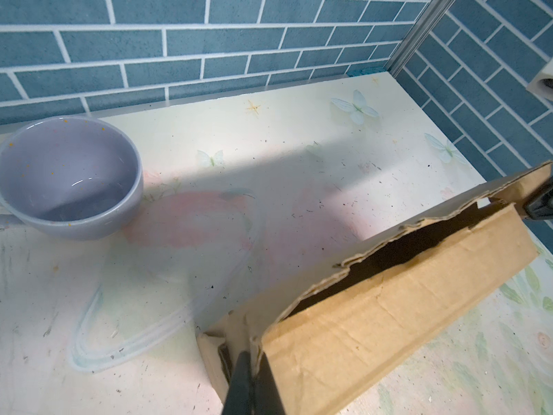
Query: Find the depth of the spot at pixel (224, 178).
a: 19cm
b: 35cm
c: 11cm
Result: b: 35cm
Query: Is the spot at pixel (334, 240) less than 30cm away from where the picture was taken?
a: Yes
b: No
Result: b: No
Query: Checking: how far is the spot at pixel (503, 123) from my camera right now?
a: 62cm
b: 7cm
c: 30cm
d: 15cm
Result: a: 62cm
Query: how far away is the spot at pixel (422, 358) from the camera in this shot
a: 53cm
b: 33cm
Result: b: 33cm
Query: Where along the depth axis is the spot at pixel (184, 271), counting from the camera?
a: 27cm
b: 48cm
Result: a: 27cm
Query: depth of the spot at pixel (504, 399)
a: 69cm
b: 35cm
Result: b: 35cm
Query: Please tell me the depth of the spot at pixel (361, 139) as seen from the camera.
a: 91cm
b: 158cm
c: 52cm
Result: c: 52cm
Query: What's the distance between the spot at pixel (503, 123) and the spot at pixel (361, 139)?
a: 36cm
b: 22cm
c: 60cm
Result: a: 36cm
